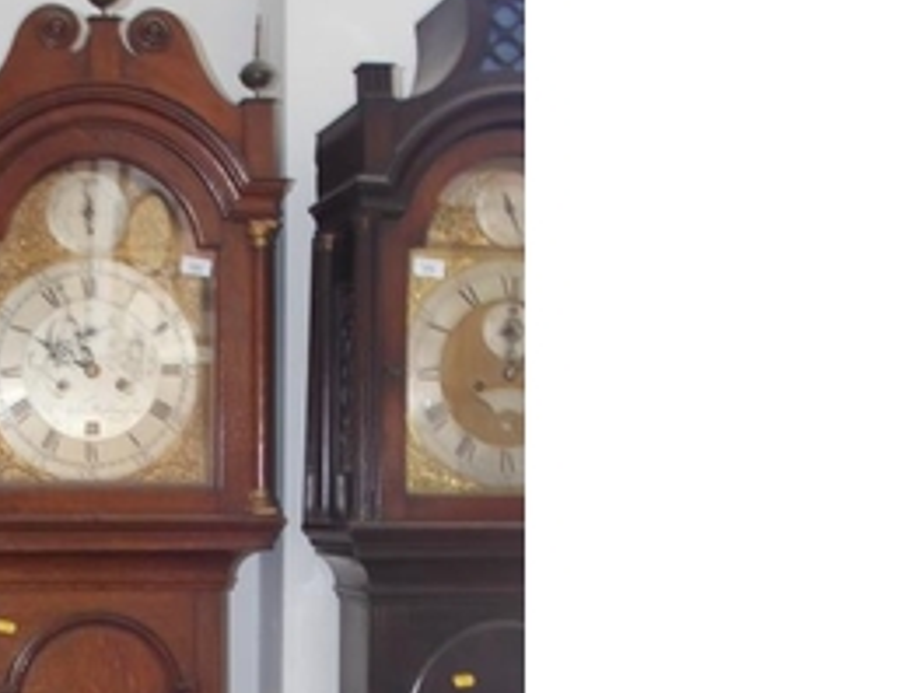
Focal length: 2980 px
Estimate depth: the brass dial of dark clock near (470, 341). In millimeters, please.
3856 mm.

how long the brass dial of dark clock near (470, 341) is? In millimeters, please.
423 mm.

